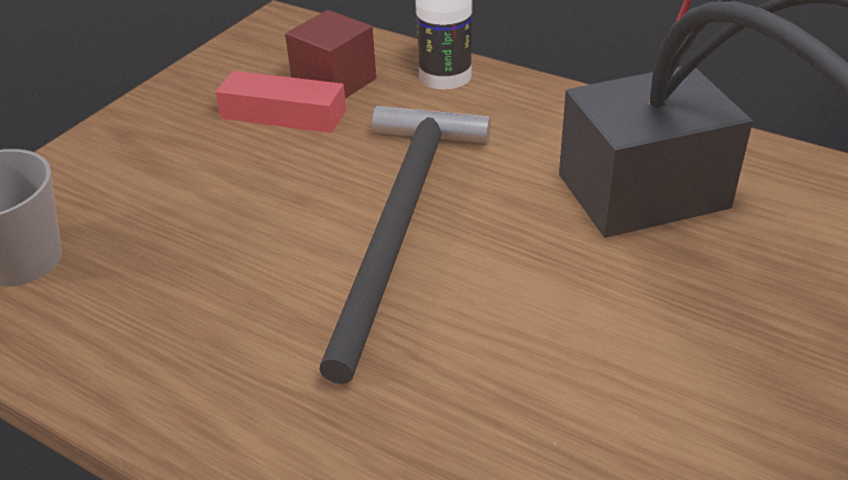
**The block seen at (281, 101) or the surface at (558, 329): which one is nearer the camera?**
The surface at (558, 329), I think.

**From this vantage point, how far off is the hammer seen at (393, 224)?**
It's about 28.9 inches away.

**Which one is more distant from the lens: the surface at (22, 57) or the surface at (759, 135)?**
The surface at (22, 57), I'd say.

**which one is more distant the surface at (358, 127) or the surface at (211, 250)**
The surface at (358, 127) is the more distant one.

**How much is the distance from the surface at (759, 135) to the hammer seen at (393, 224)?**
approx 14.7 inches

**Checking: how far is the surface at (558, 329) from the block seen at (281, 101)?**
14.6 inches or so.

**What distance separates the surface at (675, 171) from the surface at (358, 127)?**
I get 12.5 inches.

